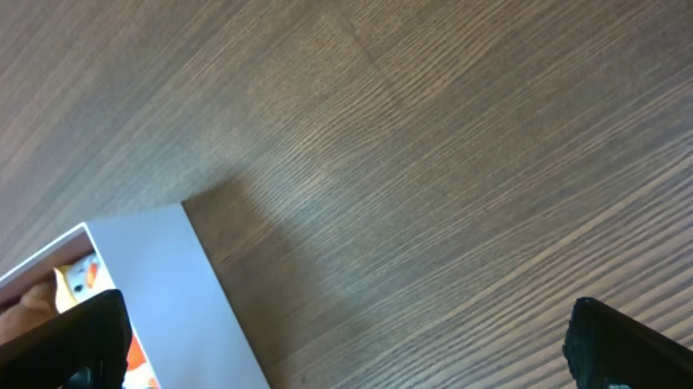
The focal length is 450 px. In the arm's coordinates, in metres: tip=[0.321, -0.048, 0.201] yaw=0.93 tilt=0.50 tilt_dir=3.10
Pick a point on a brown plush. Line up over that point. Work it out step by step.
Brown plush: at (34, 310)
Where the gripper would land: (452, 196)
Error right in the image ≈ -0.310 m
Error up in the image ≈ -0.096 m
Image right, in the arm's axes = (cos(yaw), sin(yaw)) = (cos(0.93), sin(0.93)) = (0.598, 0.802)
Image up, in the arm's axes = (-sin(yaw), cos(yaw)) = (-0.802, 0.598)
Move = error right · image right + error up · image up = -0.310 · (0.598, 0.802) + (-0.096) · (-0.802, 0.598) = (-0.108, -0.306) m
Goal = tip + move = (0.321, -0.048) + (-0.108, -0.306) = (0.213, -0.354) m
Distance to move = √((-0.108)² + (-0.306)²) = 0.324 m
Lined up before the move (within 0.02 m)? 0.324 ≥ 0.02, so no
